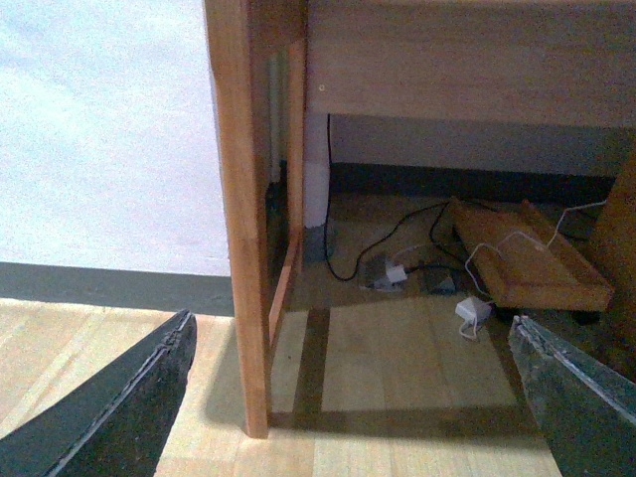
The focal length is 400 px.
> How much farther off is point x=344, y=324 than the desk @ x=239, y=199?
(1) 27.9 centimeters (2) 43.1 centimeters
2
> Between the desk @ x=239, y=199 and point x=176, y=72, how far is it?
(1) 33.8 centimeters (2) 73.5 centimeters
1
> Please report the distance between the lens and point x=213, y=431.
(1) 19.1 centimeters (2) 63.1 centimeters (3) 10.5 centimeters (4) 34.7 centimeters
2
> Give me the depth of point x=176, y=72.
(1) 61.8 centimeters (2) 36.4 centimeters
1
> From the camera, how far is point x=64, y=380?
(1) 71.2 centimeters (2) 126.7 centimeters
1
